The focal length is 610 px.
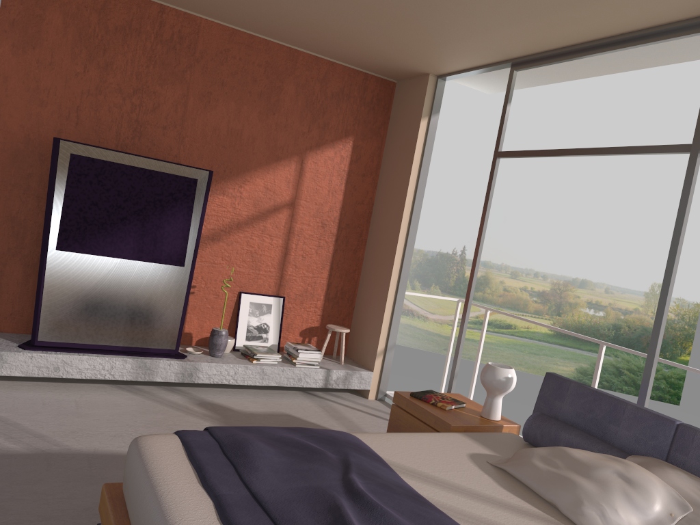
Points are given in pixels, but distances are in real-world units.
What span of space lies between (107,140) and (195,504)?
377 centimetres

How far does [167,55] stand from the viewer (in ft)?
16.8

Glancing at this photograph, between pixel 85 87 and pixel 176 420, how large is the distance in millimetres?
2740

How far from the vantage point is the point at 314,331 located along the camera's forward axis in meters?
6.14

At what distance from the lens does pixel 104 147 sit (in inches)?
197

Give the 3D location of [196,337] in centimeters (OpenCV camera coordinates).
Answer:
(-141, 69, 557)

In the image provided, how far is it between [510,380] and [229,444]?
75.5 inches

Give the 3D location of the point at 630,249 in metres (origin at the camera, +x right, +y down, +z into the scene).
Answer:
(9.82, -0.47, 21.22)

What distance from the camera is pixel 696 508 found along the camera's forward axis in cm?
243

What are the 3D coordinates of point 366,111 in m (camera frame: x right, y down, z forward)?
(0.17, -1.51, 6.09)

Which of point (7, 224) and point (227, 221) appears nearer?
point (7, 224)

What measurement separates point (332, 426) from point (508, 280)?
715 inches

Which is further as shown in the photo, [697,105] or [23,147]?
[697,105]

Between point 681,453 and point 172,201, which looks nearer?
point 681,453

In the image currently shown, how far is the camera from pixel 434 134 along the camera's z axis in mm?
5779

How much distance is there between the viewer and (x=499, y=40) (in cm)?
450

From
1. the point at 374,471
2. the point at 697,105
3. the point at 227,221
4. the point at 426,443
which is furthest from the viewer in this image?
the point at 697,105

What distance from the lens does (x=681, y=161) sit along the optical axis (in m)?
20.9

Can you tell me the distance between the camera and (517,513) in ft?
8.08

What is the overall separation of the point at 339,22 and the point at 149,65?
1.64m

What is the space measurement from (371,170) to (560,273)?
17.2 m

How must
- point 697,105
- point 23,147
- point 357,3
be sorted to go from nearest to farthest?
point 357,3, point 23,147, point 697,105

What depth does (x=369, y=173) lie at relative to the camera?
20.3ft
